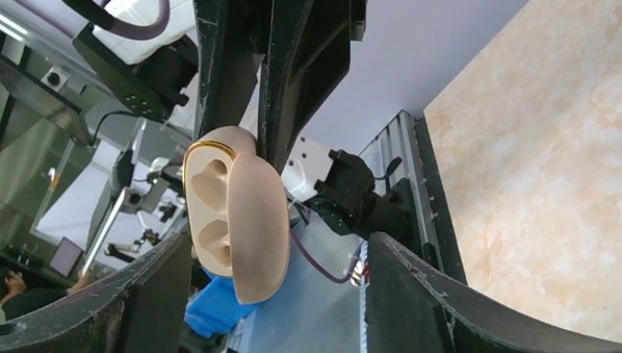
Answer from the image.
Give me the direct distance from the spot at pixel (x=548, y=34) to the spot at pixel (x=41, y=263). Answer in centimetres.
Approximately 476.4 centimetres.

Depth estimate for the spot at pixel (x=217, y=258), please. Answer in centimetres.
It's roughly 15.7 centimetres from the lens.

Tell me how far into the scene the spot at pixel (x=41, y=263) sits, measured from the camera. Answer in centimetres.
About 420.7 centimetres from the camera.

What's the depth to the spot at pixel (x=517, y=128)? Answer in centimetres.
53.5 centimetres.

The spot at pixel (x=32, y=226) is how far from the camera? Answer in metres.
About 4.104 metres from the camera.

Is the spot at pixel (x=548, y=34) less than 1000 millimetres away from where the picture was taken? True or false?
true

